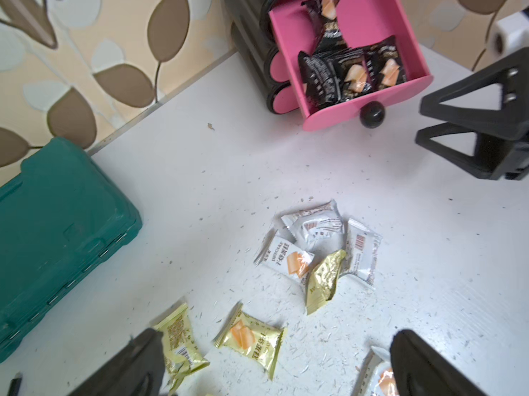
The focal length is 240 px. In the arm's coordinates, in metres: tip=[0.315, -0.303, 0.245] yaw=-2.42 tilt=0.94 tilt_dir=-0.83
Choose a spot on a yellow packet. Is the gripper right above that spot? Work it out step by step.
Yellow packet: pixel (250, 336)
Going straight down, the gripper lands at: (283, 336)
Gap right in the picture ~ -0.039 m
Gap up in the picture ~ 0.000 m
Picture right, in the arm's axes = (cos(yaw), sin(yaw)) = (cos(-2.42), sin(-2.42)) = (-0.751, -0.661)
Picture up, in the arm's axes = (-sin(yaw), cos(yaw)) = (0.661, -0.751)
Move = gap right * picture right + gap up * picture up = -0.039 * (-0.751, -0.661) + 0.000 * (0.661, -0.751) = (0.029, 0.026) m
Goal = tip + move = (0.315, -0.303) + (0.029, 0.026) = (0.344, -0.277) m
Distance to move = sqrt(0.029**2 + 0.026**2) = 0.039 m
Lined up (within 0.02 m)? 0.039 >= 0.02, so no
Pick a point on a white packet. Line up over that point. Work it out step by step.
White packet: pixel (362, 238)
Going straight down, the gripper lands at: (283, 336)
Gap right in the picture ~ 0.110 m
Gap up in the picture ~ 0.113 m
Picture right, in the arm's axes = (cos(yaw), sin(yaw)) = (cos(-2.42), sin(-2.42)) = (-0.751, -0.661)
Picture up, in the arm's axes = (-sin(yaw), cos(yaw)) = (0.661, -0.751)
Move = gap right * picture right + gap up * picture up = 0.110 * (-0.751, -0.661) + 0.113 * (0.661, -0.751) = (-0.008, -0.158) m
Goal = tip + move = (0.315, -0.303) + (-0.008, -0.158) = (0.307, -0.461) m
Distance to move = sqrt((-0.008)**2 + (-0.158)**2) = 0.158 m
Lined up before the move (within 0.02 m)? 0.158 >= 0.02, so no
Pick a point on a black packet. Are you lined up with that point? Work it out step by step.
Black packet: pixel (384, 59)
Going straight down, the gripper lands at: (283, 336)
Gap right in the picture ~ 0.134 m
Gap up in the picture ~ 0.299 m
Picture right, in the arm's axes = (cos(yaw), sin(yaw)) = (cos(-2.42), sin(-2.42)) = (-0.751, -0.661)
Picture up, in the arm's axes = (-sin(yaw), cos(yaw)) = (0.661, -0.751)
Move = gap right * picture right + gap up * picture up = 0.134 * (-0.751, -0.661) + 0.299 * (0.661, -0.751) = (0.097, -0.313) m
Goal = tip + move = (0.315, -0.303) + (0.097, -0.313) = (0.412, -0.616) m
Distance to move = sqrt(0.097**2 + (-0.313)**2) = 0.328 m
Lined up (within 0.02 m)? 0.328 >= 0.02, so no
